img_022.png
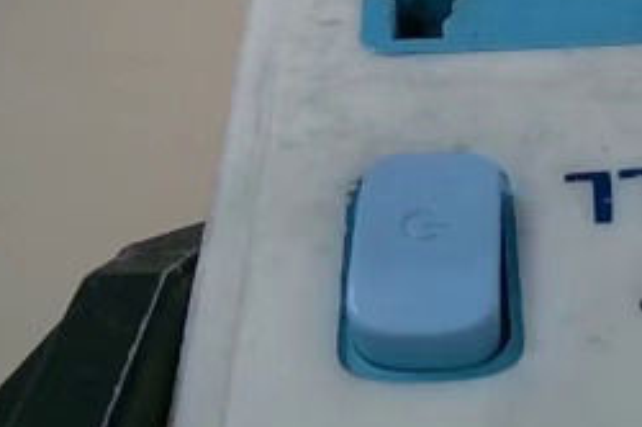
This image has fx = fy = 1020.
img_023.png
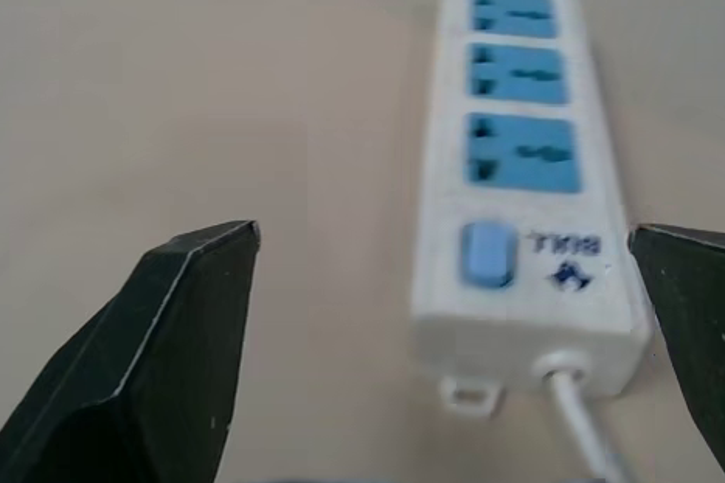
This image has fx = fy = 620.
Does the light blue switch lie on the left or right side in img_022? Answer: right
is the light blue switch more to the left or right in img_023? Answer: right
